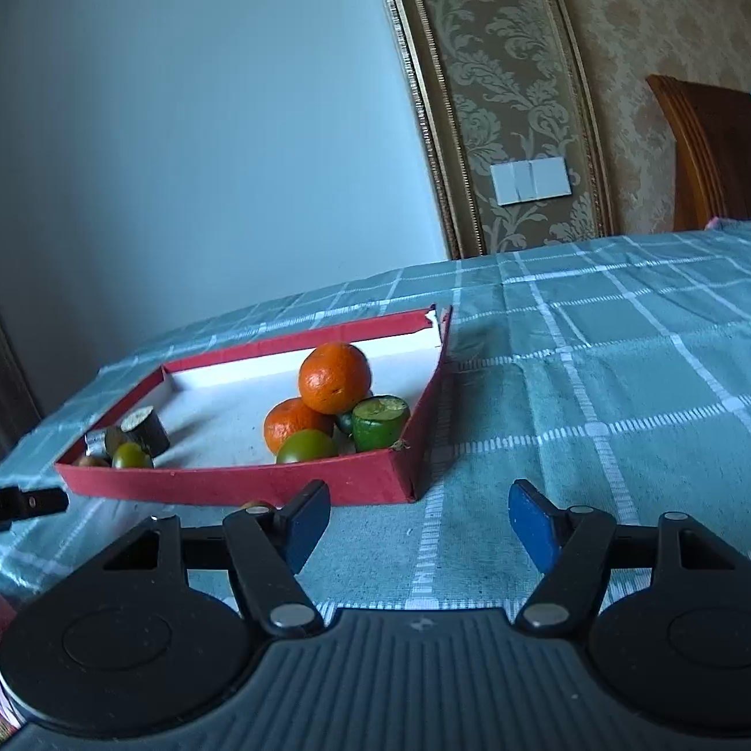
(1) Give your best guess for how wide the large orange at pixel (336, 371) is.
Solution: 4.3 centimeters
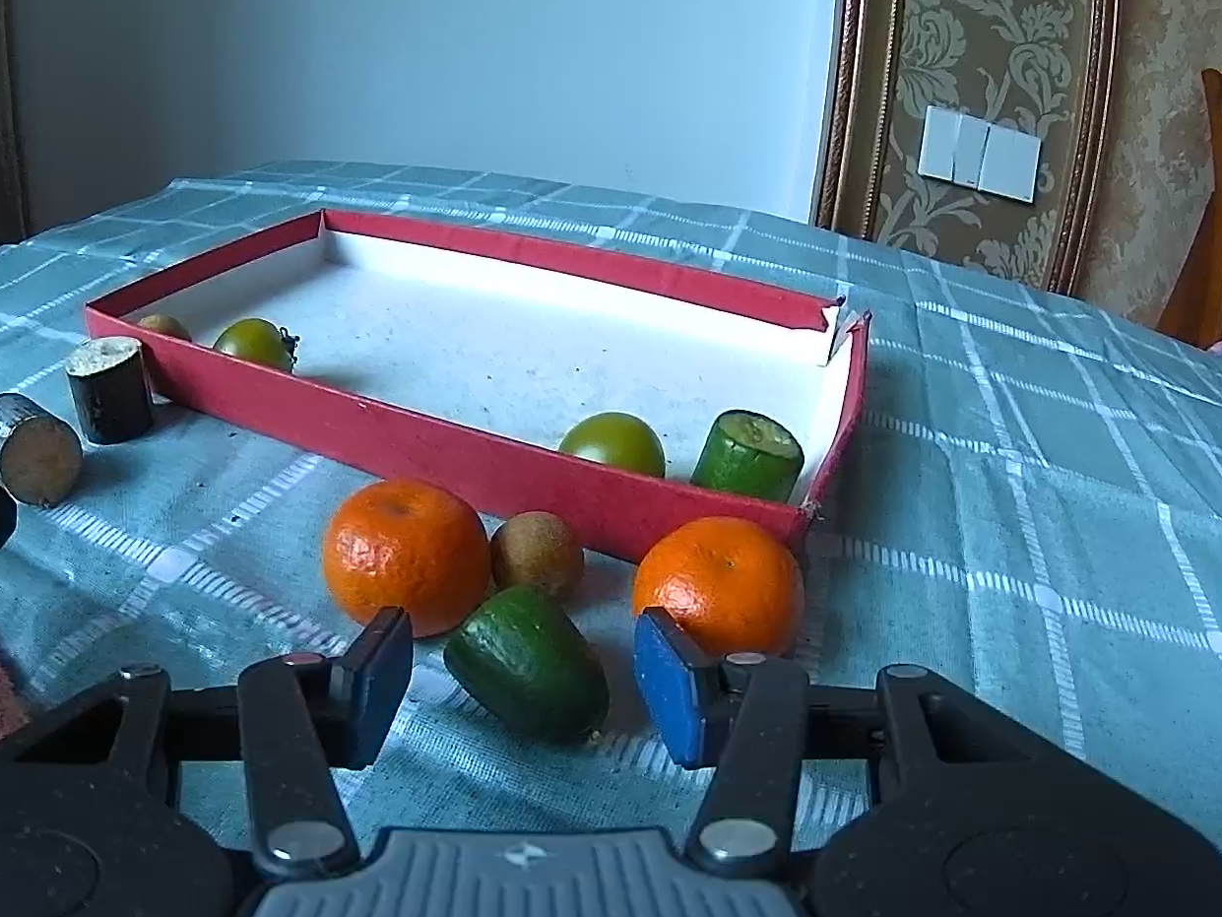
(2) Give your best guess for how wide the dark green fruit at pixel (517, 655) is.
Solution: 2.7 centimeters
